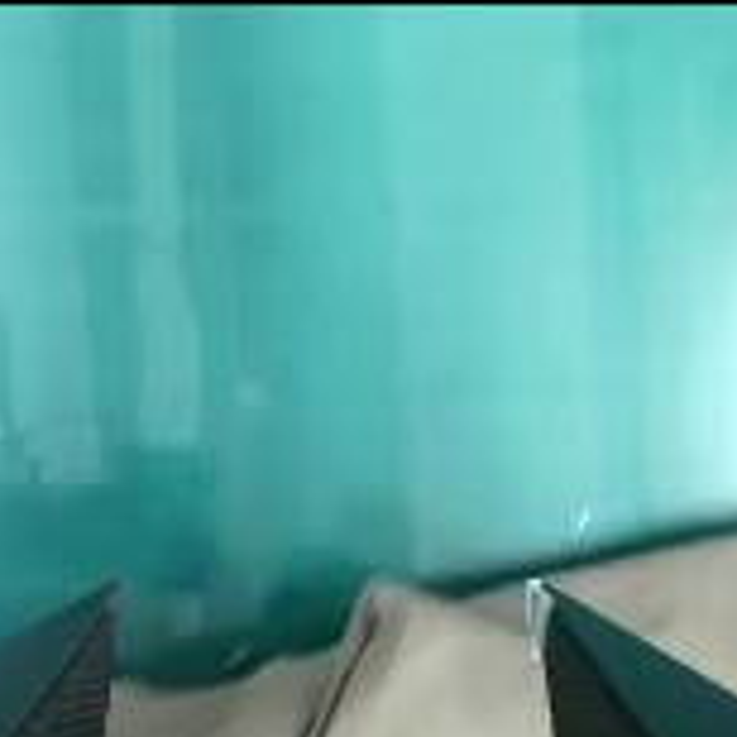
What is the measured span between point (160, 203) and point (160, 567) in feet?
0.290

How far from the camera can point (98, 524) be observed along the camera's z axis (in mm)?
274

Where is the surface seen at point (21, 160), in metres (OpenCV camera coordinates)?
(-0.080, -0.048, 0.266)

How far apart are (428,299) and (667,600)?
11.0 centimetres

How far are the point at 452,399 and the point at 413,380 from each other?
0.012 m

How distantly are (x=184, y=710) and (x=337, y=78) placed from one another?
0.529 ft

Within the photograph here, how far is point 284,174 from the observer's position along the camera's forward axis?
286 mm

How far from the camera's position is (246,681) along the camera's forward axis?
28.3cm

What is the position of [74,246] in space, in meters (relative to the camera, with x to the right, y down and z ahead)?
(-0.069, -0.029, 0.270)

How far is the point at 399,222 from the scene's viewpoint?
0.973 ft

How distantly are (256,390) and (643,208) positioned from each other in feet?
0.391

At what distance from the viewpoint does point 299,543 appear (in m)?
0.290

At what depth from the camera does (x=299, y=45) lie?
0.287m

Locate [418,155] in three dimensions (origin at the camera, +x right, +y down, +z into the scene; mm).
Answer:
(13, -54, 298)

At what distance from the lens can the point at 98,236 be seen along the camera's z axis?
272 mm

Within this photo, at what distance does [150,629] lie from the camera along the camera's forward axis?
0.278 m

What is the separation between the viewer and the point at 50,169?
26.8cm

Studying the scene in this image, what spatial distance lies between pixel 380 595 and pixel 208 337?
79 millimetres
